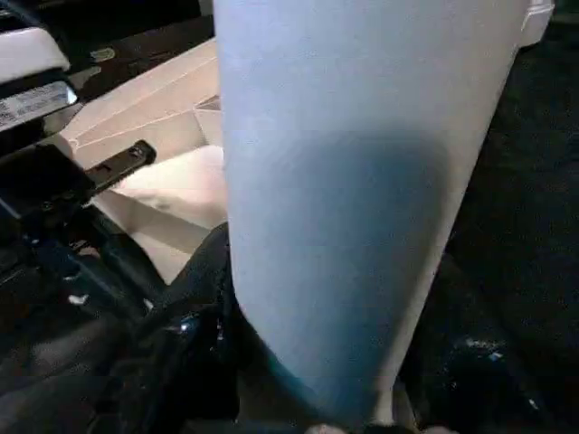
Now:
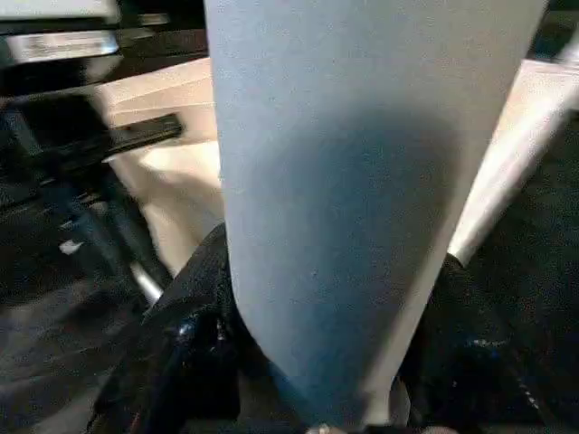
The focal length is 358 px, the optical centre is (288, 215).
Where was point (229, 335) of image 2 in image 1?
on the gripper
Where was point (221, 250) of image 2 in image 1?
on the gripper
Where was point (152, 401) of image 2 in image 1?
on the gripper
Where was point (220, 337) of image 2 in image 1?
on the gripper
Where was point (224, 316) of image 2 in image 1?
on the gripper
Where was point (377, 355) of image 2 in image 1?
on the gripper
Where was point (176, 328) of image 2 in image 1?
on the gripper
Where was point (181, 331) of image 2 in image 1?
on the gripper
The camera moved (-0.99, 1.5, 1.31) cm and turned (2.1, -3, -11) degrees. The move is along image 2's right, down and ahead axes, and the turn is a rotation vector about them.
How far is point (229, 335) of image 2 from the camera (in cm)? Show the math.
Same point in image 1: it moves with the camera, so can't triangulate
Depth by eye ~ 7.0 cm
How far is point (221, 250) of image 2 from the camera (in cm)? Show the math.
Same point in image 1: it moves with the camera, so can't triangulate
Depth by eye ~ 8.3 cm
